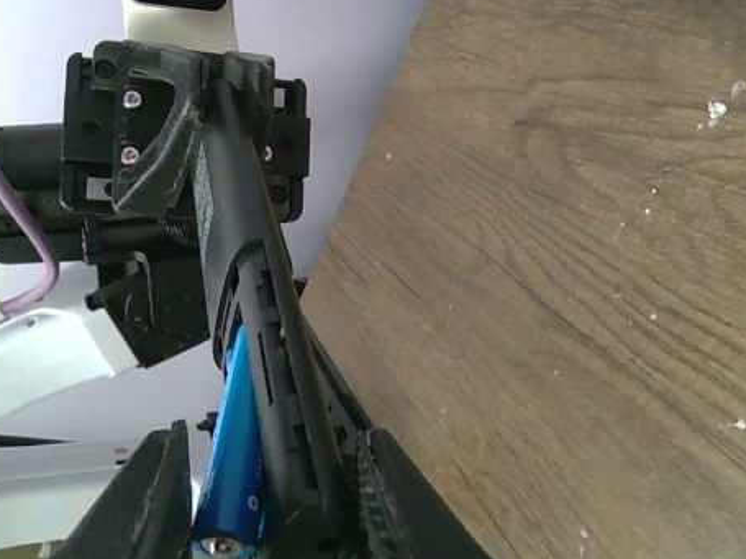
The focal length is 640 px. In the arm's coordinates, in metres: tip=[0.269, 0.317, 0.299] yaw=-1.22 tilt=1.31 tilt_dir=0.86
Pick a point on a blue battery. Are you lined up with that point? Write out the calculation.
Blue battery: pixel (228, 522)
Going straight down, the gripper lands at: (299, 466)
Offset right in the picture ≈ 0.022 m, after correcting for the viewing angle (in raw pixels, the point is left of the landing spot)
Offset up in the picture ≈ -0.012 m
Picture right, in the arm's axes = (cos(yaw), sin(yaw)) = (cos(-1.22), sin(-1.22)) = (0.344, -0.939)
Picture up, in the arm's axes = (-sin(yaw), cos(yaw)) = (0.939, 0.344)
Move = offset right × picture right + offset up × picture up = 0.022 × (0.344, -0.939) + (-0.012) × (0.939, 0.344) = (-0.004, -0.025) m
Target = tip + move = (0.269, 0.317) + (-0.004, -0.025) = (0.265, 0.292) m
Distance to move = √((-0.004)² + (-0.025)²) = 0.025 m
Lined up (within 0.02 m)? 0.025 ≥ 0.02, so no
